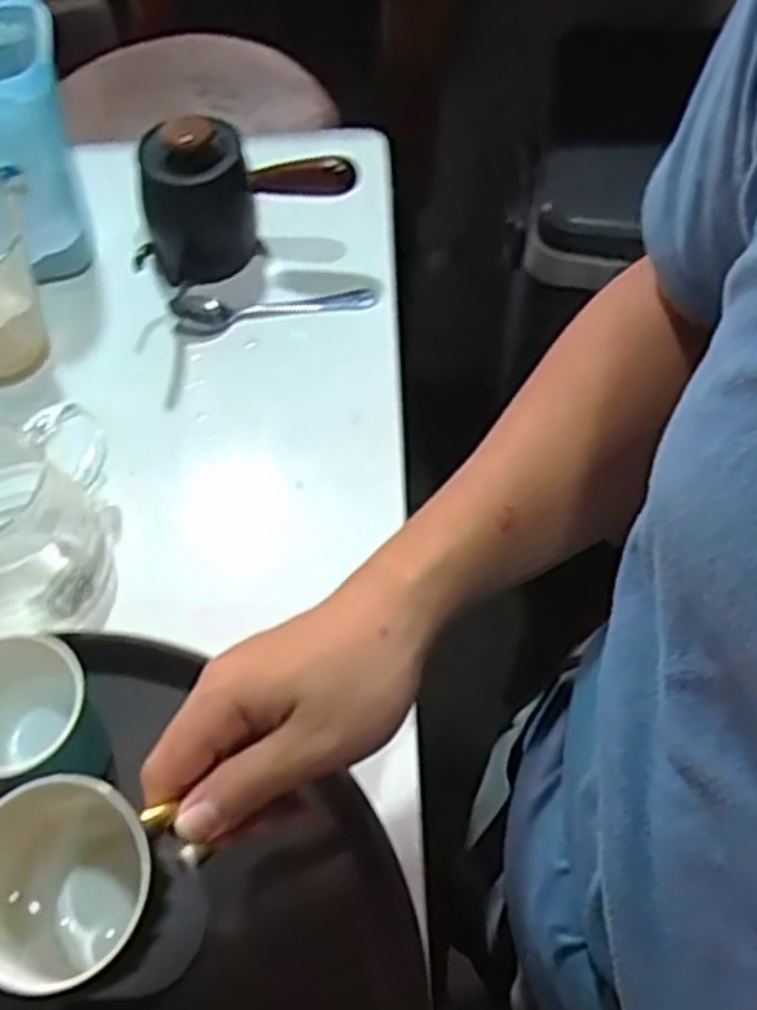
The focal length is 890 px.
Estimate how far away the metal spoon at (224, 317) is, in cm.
60.3
